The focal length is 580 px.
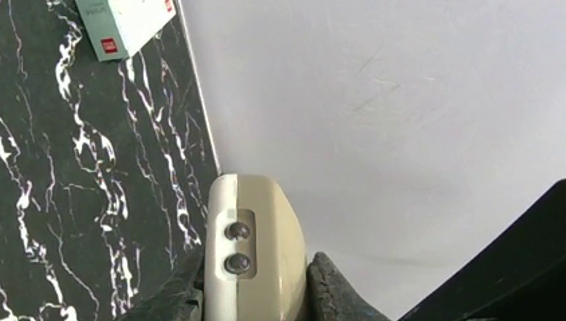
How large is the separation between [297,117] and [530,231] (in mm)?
575

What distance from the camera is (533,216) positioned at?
19.4 centimetres

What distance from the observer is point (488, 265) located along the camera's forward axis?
0.639 feet

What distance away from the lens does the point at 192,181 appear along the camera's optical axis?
66.5cm

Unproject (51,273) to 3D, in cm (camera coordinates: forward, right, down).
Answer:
(41.3, -16.8, 8.2)

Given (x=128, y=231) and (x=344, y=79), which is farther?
(x=344, y=79)

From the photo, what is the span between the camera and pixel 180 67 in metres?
0.660

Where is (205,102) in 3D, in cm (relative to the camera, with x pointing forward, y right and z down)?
(77.9, -10.3, -7.7)

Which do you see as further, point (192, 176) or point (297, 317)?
point (192, 176)

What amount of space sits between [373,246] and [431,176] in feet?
0.435

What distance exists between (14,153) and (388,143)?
1.554 ft

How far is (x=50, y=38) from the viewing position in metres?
0.438

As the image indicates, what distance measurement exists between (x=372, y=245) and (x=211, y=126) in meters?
0.276

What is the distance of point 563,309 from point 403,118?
0.545m

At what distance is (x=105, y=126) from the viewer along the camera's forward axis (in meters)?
0.500

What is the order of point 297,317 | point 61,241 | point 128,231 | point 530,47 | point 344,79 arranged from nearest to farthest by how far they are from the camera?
point 297,317
point 61,241
point 128,231
point 530,47
point 344,79

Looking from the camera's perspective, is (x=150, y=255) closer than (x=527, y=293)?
No

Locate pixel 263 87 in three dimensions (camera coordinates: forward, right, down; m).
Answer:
(0.754, -0.025, -0.093)

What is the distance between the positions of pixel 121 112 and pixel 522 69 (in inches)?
17.53

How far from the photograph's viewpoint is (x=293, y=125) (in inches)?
30.07

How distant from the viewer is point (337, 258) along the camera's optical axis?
82.9 centimetres

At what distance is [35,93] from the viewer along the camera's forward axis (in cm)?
41.6

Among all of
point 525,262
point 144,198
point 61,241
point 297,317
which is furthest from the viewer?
point 144,198
